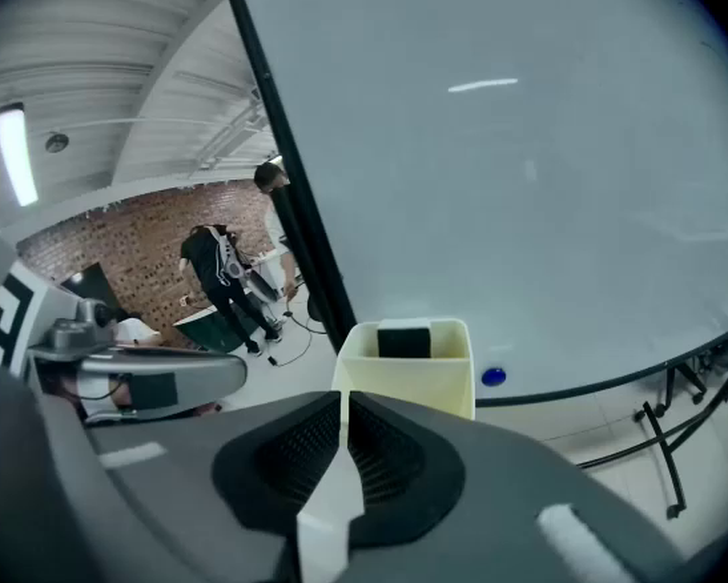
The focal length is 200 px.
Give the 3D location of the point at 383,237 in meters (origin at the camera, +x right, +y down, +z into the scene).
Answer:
(0.019, -0.049, 0.181)

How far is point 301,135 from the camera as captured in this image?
0.151 m

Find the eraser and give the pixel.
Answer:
(405,344)

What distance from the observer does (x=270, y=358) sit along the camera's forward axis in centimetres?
184.1

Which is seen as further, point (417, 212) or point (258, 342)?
point (258, 342)

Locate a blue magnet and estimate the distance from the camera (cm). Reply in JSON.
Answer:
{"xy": [491, 378], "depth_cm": 22.1}

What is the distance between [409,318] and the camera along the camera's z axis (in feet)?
0.696

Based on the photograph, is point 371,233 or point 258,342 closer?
point 371,233

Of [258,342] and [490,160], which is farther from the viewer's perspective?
[258,342]

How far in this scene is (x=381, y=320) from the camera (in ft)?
0.733

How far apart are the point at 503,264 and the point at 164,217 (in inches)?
133.22

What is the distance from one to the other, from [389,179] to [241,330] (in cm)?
228.1

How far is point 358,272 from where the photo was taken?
205mm

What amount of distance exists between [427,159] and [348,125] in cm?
7.1

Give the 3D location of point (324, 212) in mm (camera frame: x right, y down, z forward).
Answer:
(-37, -77, 183)

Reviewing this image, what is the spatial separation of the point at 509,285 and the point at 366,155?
169 millimetres

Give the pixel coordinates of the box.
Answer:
(411, 381)

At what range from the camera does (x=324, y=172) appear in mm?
165

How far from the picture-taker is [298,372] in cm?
164.0

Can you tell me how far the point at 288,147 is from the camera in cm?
15.6
